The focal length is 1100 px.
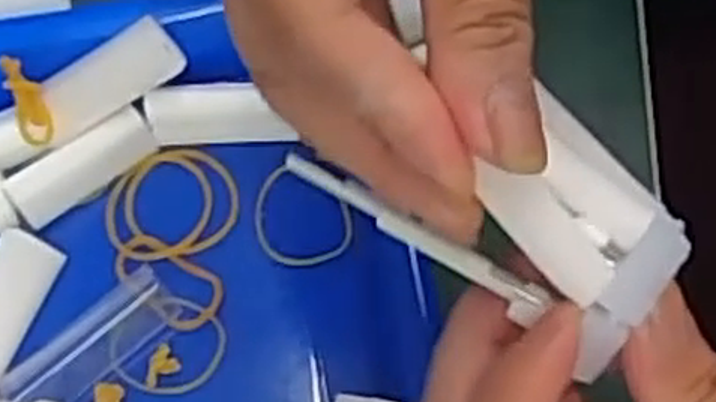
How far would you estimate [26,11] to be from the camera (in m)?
0.34

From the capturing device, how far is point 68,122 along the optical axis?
0.33 metres

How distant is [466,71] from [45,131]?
17.2 centimetres

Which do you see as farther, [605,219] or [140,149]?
[140,149]

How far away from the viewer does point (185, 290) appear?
1.069ft

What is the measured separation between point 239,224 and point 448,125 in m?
0.15

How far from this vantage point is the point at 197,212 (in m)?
0.34

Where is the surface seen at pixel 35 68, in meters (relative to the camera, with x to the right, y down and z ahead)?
(-0.097, -0.040, 0.333)

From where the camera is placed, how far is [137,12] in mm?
329

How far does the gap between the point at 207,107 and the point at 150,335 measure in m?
0.07

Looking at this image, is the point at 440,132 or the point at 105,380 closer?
the point at 440,132

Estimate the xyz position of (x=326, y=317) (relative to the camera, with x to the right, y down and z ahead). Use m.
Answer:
(-0.009, 0.034, 0.325)

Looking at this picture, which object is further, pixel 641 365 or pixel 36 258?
pixel 36 258

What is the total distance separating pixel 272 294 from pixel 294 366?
0.02 m

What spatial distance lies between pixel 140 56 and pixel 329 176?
0.12 m

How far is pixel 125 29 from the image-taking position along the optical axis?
330 mm

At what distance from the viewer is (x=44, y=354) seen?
12.49 inches

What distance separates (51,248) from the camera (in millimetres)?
329

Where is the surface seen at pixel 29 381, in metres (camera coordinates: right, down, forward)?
(-0.094, 0.052, 0.313)

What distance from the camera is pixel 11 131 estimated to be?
1.083 feet
